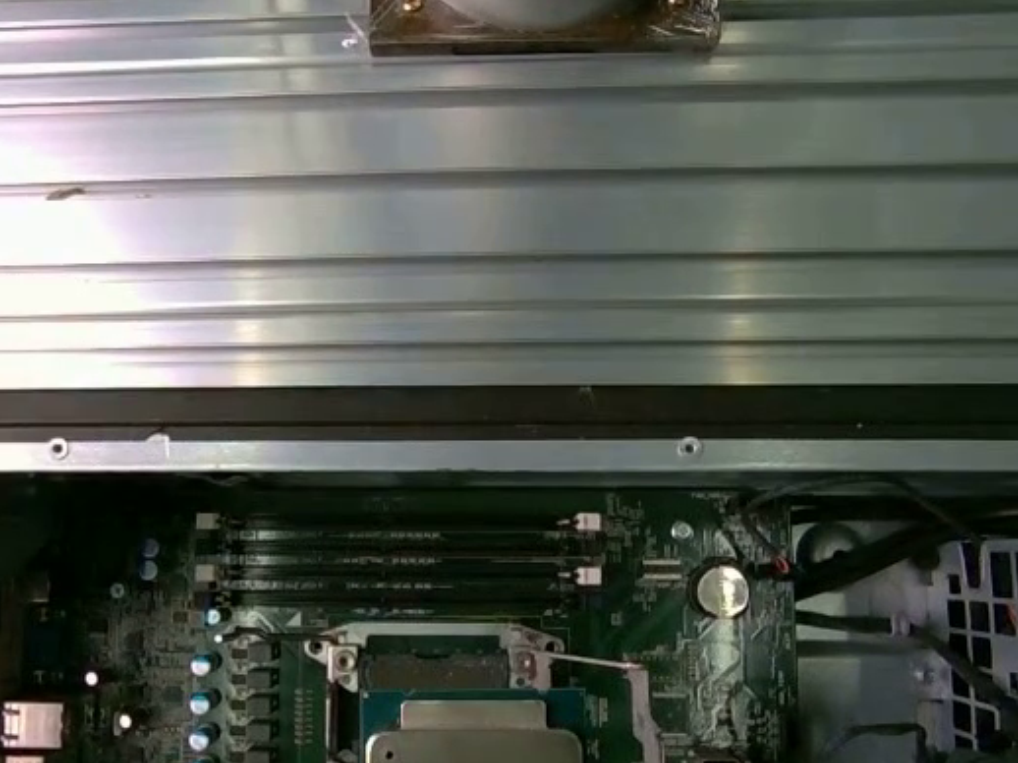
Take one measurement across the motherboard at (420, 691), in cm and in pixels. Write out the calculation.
True size: about 30.2 cm
Endpoints: (5, 715), (793, 670)
Size in the image = sqrt((793 - 5)^2 + (715 - 670)^2) = 789 px
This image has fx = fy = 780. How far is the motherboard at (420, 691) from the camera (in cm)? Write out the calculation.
Depth = focal length * true size / size in the image = 780 * 30.2 / 789 = 29.9 cm
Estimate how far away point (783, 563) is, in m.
0.29
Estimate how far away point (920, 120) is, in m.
0.35
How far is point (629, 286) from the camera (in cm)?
34.7
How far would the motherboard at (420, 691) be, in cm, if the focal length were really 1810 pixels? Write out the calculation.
Depth = focal length * true size / size in the image = 1810 * 30.2 / 789 = 69.3 cm
